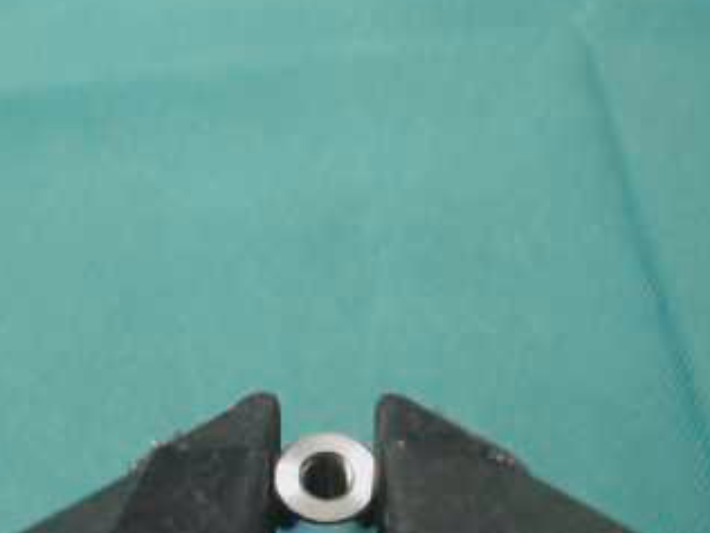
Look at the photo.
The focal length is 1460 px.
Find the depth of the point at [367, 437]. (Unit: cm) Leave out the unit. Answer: 27.2
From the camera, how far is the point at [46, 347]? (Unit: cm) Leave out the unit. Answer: 28.3
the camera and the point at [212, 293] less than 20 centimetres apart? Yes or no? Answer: no
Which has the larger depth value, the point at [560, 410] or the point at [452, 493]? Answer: point at [560, 410]
